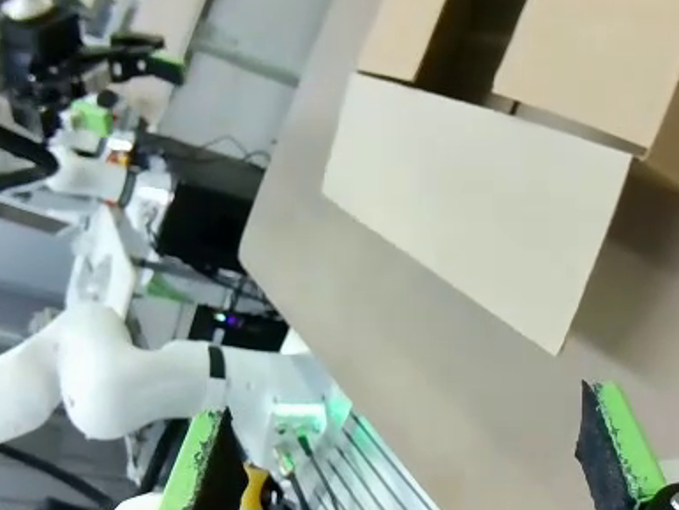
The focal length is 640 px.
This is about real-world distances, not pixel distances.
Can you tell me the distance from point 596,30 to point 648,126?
73 millimetres

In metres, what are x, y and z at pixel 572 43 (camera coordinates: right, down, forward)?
(0.139, -0.129, 0.357)

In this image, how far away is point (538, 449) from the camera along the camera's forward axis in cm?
45.4

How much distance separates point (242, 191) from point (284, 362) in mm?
1201

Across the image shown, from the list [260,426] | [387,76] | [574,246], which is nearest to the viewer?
[574,246]

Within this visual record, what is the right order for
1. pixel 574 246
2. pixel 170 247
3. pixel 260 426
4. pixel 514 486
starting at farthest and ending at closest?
pixel 170 247 → pixel 260 426 → pixel 514 486 → pixel 574 246

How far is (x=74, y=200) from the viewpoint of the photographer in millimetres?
2147

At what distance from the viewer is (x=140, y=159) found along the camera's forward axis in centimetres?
216.1

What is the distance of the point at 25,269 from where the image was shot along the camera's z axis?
503.4cm

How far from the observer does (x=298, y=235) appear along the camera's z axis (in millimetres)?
847

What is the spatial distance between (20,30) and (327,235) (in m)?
0.43

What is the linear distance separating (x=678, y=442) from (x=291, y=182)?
0.65m

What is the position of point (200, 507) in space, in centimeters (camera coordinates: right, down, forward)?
(-2.7, 4.7, 11.3)

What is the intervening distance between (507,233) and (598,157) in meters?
0.08

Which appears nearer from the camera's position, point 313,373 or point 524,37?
point 524,37

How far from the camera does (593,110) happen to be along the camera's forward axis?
13.35 inches

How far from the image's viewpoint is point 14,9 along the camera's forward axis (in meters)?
0.50

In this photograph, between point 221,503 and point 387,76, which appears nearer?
point 221,503

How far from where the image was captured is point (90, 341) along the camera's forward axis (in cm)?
78.6

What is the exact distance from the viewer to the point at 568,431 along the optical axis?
434mm

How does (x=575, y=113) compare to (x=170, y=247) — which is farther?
(x=170, y=247)

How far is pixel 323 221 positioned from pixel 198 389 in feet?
0.93

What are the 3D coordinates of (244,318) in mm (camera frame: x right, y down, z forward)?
(-344, 227, 2291)
